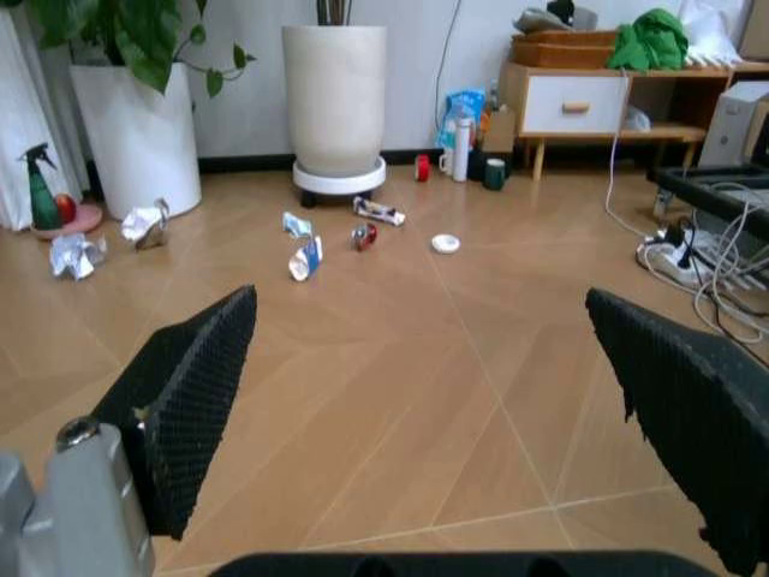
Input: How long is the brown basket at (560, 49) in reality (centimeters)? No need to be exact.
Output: My estimate is 44 cm.
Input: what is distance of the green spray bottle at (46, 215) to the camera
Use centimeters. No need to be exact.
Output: That's 131 cm.
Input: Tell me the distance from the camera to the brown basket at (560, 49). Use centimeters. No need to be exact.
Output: It's about 167 cm away.
